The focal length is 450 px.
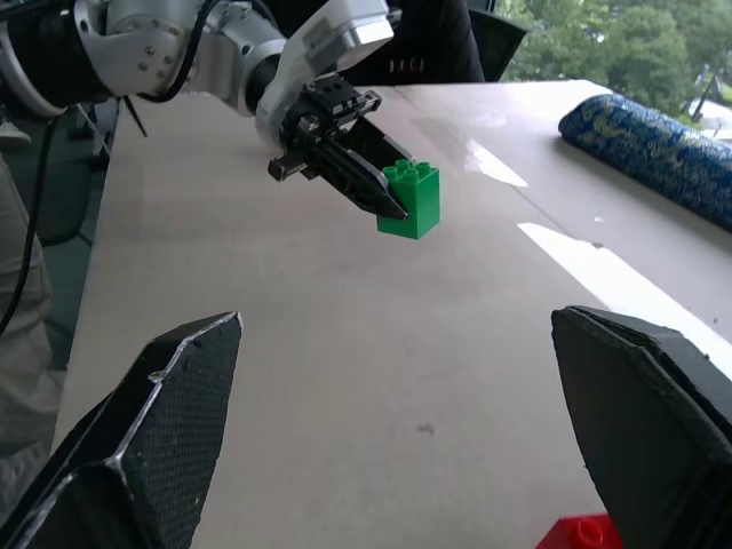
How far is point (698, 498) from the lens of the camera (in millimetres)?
58

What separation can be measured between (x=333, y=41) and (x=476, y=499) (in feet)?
0.827

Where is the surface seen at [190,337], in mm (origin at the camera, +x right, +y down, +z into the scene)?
(-30, 11, 78)

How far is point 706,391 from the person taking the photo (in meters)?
0.062

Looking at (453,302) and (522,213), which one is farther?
(522,213)

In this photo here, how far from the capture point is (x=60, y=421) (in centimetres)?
22.6

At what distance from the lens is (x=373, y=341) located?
11.28 inches

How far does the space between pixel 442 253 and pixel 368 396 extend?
0.514 feet

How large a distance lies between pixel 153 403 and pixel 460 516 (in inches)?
7.27

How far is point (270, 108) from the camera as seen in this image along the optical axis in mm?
284

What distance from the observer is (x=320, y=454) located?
224 millimetres

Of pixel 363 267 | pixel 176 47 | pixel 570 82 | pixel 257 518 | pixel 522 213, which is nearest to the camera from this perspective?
pixel 257 518

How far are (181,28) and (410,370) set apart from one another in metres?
0.257

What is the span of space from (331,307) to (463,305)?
0.308ft

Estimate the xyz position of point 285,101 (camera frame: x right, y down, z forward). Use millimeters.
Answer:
(-47, -109, 282)

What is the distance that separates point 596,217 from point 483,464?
312 millimetres

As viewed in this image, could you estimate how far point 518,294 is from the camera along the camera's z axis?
336mm

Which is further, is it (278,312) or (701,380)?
(278,312)

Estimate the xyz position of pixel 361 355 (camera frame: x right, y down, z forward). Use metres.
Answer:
(0.001, 0.049, 0.277)

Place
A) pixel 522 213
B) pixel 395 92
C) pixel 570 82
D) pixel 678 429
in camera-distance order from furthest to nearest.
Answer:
pixel 570 82, pixel 395 92, pixel 522 213, pixel 678 429

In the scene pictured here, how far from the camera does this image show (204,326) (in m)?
0.086

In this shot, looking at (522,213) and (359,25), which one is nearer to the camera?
(359,25)

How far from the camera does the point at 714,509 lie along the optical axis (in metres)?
0.059
